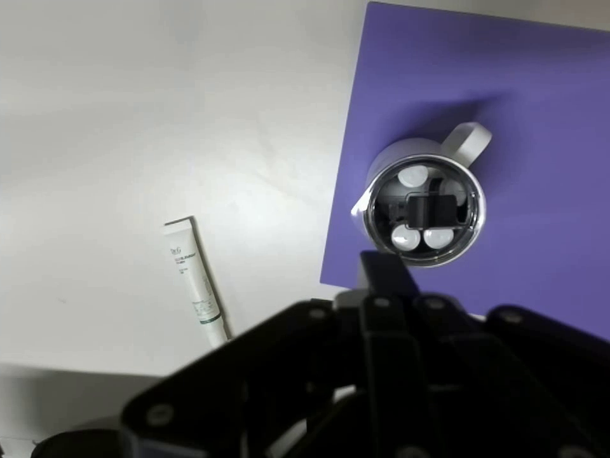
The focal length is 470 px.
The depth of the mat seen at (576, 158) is 15.7 in.
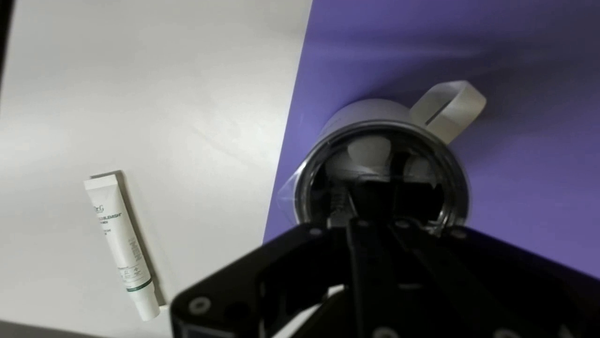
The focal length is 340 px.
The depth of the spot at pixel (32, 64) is 11.2 in.
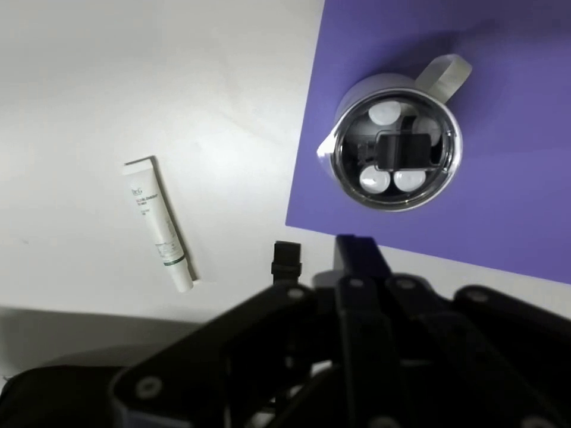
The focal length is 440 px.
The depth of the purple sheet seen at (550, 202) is 15.2 in.
